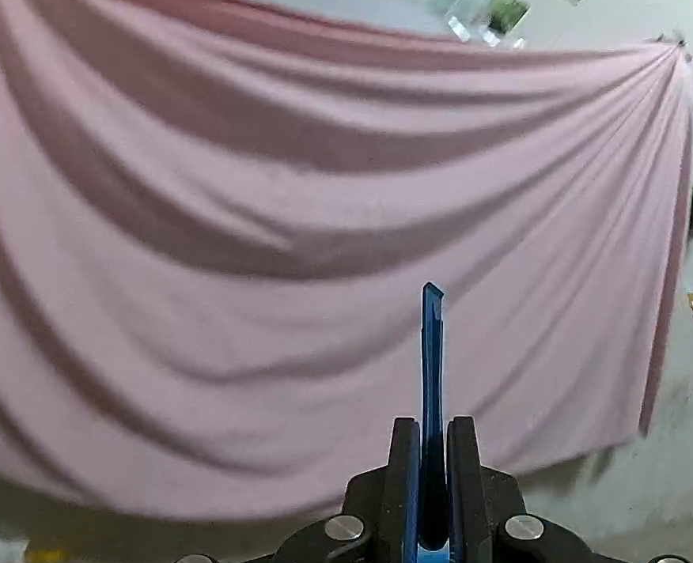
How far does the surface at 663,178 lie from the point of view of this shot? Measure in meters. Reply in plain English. The surface at 663,178 is at a depth of 1.035 meters.
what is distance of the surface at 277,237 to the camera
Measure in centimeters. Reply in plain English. The surface at 277,237 lies at roughly 84.9 centimeters from the camera.
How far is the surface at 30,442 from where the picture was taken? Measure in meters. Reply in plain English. The camera is separated from the surface at 30,442 by 0.693 meters.
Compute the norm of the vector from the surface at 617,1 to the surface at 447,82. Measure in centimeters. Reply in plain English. distance from the surface at 617,1 to the surface at 447,82 is roughly 67.5 centimeters
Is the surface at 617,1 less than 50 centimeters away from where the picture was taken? No.
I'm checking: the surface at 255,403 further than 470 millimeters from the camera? Yes.
